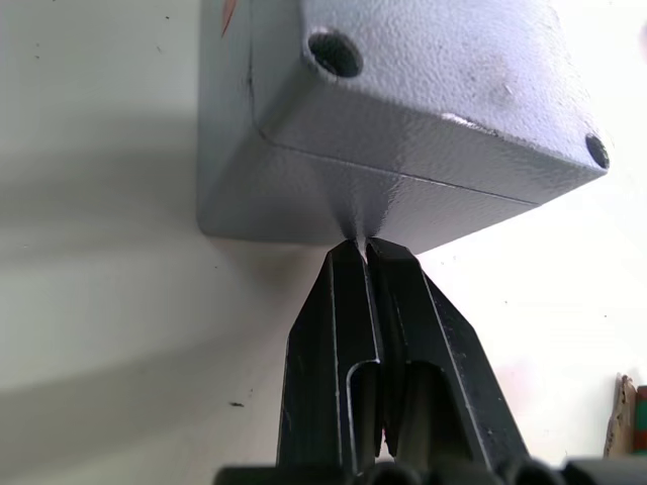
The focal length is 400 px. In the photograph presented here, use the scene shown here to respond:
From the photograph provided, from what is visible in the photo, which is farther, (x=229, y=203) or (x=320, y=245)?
(x=320, y=245)

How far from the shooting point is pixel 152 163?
0.325ft

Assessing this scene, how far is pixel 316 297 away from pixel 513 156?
1.71 inches

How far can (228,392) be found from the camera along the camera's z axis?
0.093 m

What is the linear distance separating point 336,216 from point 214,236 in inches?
1.35

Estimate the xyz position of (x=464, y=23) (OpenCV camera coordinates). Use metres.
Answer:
(0.025, -0.038, 0.069)

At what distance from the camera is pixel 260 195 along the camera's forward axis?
0.073 metres

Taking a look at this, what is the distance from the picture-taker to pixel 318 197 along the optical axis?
0.075 meters

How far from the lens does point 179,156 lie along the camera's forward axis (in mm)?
104

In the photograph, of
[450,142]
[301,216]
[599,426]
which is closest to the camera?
[450,142]

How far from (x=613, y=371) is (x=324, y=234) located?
0.591 feet

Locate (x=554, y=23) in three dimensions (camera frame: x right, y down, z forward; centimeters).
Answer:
(5.5, -5.1, 9.3)

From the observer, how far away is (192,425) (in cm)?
8.8

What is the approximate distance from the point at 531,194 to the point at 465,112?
1.53 inches

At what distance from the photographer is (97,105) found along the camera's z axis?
0.097m

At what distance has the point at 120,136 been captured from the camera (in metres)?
0.097

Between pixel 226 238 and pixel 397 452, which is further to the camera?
pixel 226 238

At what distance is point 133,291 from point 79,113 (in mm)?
45

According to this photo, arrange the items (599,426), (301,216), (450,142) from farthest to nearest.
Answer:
(599,426), (301,216), (450,142)

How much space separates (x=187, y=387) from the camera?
89 millimetres

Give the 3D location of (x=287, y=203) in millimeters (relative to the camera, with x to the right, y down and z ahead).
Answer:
(-7, -7, 78)

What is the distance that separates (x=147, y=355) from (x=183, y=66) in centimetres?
8.0
